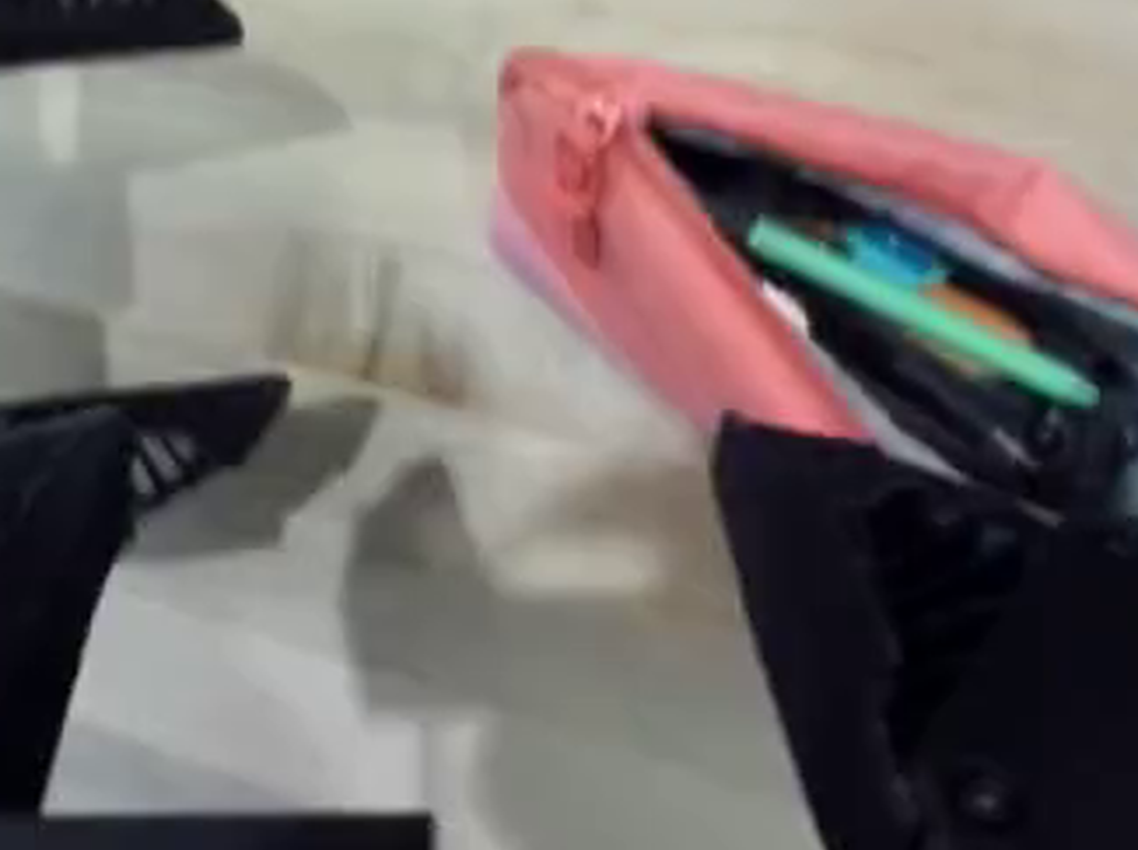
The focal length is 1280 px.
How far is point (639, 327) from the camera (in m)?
0.383
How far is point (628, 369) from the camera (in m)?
0.430
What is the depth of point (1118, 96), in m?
0.412
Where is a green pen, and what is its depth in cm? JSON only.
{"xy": [786, 246], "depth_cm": 37.7}
